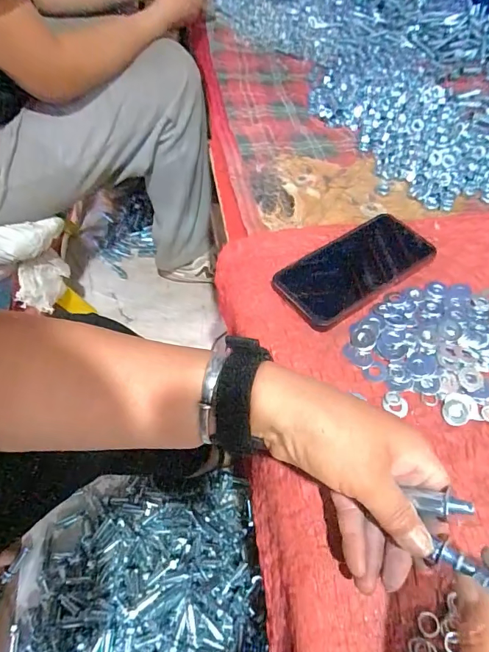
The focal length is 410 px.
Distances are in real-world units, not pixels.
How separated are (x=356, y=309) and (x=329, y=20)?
29.28 inches

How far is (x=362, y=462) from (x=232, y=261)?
0.954 ft

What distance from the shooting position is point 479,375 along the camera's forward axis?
35.4 cm

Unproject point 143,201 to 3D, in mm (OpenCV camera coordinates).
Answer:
(-263, -323, 1101)

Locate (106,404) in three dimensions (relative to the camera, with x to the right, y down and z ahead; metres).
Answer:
(-0.083, 0.048, 0.249)

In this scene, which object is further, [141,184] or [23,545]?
[141,184]

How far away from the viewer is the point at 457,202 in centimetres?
49.5

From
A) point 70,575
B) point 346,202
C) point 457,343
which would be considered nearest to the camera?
point 457,343

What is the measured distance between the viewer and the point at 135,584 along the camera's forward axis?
1.918 feet

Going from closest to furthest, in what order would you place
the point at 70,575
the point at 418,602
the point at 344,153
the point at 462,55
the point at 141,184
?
the point at 418,602 → the point at 344,153 → the point at 70,575 → the point at 462,55 → the point at 141,184

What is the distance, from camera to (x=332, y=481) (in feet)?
0.732

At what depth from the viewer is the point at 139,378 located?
0.812 ft

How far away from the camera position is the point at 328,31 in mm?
817

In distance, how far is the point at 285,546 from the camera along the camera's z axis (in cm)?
28.9

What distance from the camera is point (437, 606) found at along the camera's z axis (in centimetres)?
25.8

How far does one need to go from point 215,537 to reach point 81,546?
223mm

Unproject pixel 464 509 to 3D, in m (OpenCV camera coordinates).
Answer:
(0.124, 0.104, 0.223)

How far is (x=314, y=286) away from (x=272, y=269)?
4.8 cm

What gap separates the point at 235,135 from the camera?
566 millimetres

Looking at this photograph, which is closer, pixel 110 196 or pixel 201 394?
pixel 201 394

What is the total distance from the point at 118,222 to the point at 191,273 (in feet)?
0.941

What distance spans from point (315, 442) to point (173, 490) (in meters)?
0.567
